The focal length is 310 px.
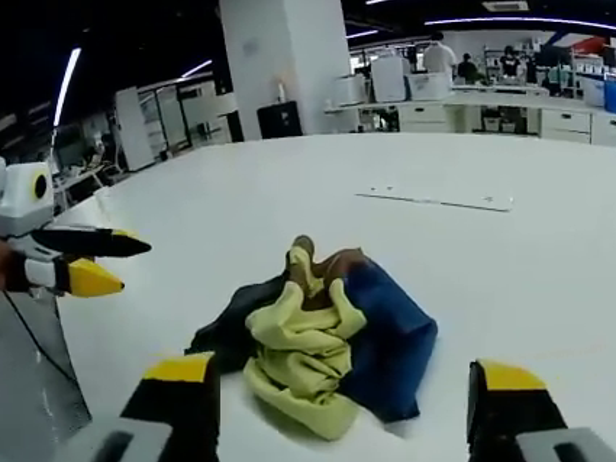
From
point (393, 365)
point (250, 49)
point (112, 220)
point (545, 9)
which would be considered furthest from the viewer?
point (545, 9)

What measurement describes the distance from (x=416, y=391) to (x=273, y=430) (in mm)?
116

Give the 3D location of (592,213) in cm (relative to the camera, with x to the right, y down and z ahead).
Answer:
(45.5, -2.3, 33.5)

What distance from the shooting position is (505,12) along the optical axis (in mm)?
3937

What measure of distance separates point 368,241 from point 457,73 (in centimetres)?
551.5

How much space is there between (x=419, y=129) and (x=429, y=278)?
87.88 inches

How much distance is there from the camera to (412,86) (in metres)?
2.164

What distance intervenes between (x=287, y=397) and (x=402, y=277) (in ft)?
0.655

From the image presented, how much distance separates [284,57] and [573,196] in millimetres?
2882

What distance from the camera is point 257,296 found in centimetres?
28.6

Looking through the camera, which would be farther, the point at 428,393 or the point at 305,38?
the point at 305,38

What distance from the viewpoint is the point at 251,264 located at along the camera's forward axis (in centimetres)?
44.2

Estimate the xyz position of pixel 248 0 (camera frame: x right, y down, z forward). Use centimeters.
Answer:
(-71.4, -246.6, 257.7)

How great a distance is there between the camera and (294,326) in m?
0.215

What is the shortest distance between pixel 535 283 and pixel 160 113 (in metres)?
7.055

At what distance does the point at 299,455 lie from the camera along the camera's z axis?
178 mm

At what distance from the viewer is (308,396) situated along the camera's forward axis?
0.201 m

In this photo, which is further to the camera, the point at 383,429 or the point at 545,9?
the point at 545,9

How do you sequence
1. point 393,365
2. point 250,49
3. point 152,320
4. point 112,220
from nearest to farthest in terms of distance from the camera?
point 393,365 → point 152,320 → point 112,220 → point 250,49

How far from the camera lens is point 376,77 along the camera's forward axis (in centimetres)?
231.3

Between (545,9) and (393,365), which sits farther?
(545,9)

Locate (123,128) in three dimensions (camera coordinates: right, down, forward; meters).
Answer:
(-3.901, -2.076, 5.305)

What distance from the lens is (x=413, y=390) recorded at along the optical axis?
0.193 metres
